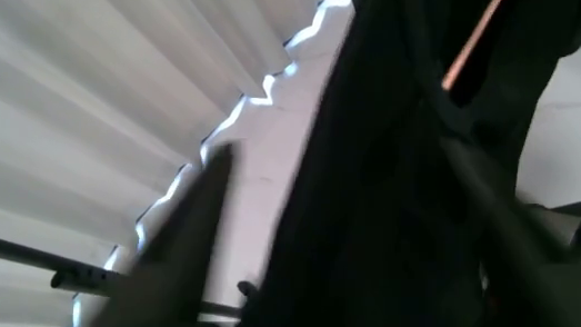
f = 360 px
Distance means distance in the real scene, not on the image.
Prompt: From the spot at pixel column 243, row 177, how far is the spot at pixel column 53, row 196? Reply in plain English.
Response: roughly 0.61 metres

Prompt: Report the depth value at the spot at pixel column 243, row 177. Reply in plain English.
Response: 1.41 metres, roughly.

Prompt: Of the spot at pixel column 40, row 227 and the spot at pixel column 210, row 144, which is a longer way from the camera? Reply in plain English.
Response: The spot at pixel column 210, row 144 is farther.

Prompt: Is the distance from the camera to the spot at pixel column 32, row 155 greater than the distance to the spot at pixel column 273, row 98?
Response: No

